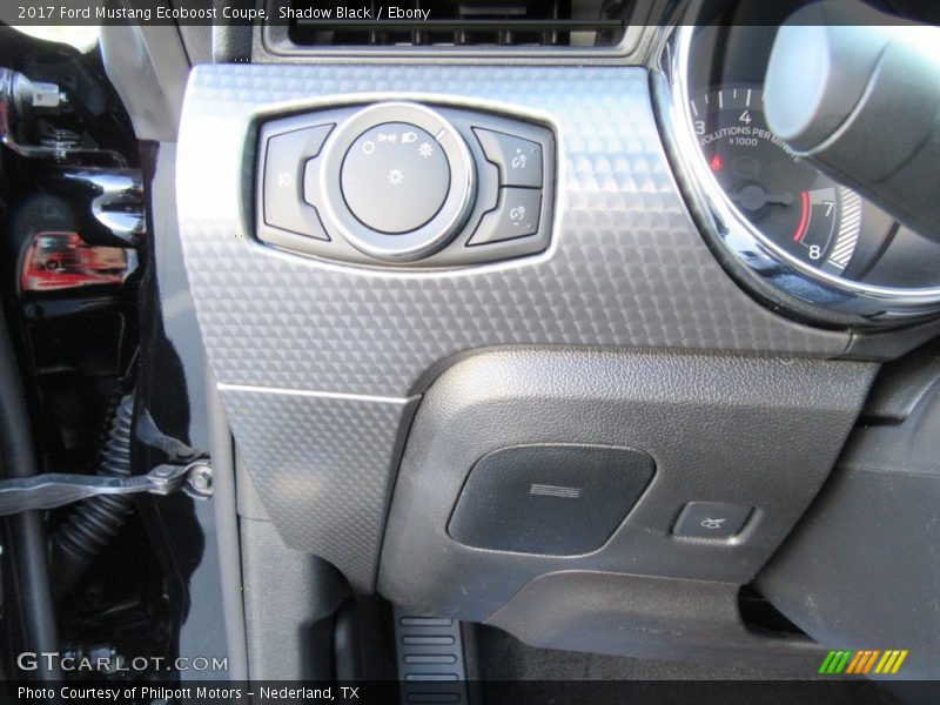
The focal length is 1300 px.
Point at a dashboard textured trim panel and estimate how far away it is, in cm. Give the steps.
Location: (450, 314)
Edge pixels: (182, 229), (845, 337)
Size in pixels = sqrt((845 - 182)^2 + (337 - 229)^2) = 672 px
Actual size ≈ 24.9 cm
Depth = focal length * actual size / size in pixels = 1300 * 24.9 / 672 = 48.2 cm
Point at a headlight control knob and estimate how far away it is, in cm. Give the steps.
Location: (395, 181)
Edge pixels: (306, 178), (475, 185)
Size in pixels = sqrt((475 - 306)^2 + (185 - 178)^2) = 169 px
Actual size ≈ 6.1 cm
Depth = focal length * actual size / size in pixels = 1300 * 6.1 / 169 = 46.9 cm
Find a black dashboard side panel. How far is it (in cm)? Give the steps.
Location: (618, 408)
Edge pixels: (393, 507), (858, 408)
Size in pixels = sqrt((858 - 393)^2 + (507 - 408)^2) = 475 px
Actual size ≈ 19.0 cm
Depth = focal length * actual size / size in pixels = 1300 * 19.0 / 475 = 52.0 cm
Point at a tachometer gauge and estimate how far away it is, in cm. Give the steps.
Location: (776, 181)
Edge pixels: (698, 96), (848, 261)
Size in pixels = sqrt((848 - 698)^2 + (261 - 96)^2) = 223 px
Actual size ≈ 8.2 cm
Depth = focal length * actual size / size in pixels = 1300 * 8.2 / 223 = 47.8 cm
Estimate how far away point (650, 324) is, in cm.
49.0
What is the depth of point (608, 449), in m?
0.525
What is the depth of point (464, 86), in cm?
47.5
